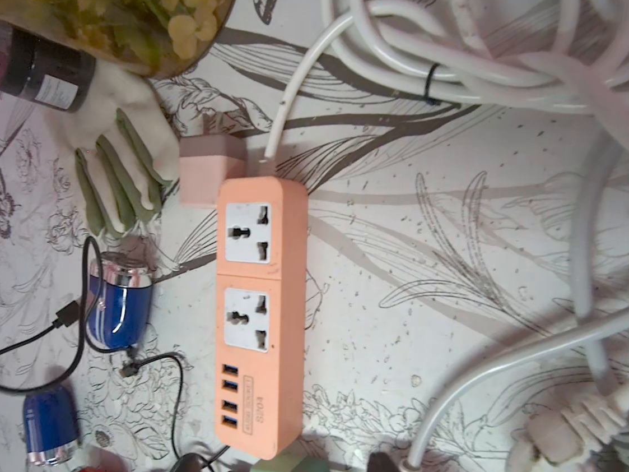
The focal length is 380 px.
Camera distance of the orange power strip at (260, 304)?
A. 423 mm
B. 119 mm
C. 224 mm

C

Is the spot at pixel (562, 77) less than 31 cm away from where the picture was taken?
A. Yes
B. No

A

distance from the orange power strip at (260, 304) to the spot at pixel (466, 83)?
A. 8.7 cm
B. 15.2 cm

B

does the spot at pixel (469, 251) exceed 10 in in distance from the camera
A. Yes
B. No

B

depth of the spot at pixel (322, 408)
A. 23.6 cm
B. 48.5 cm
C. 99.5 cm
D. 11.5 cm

A

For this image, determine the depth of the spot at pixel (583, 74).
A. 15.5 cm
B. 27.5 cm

A

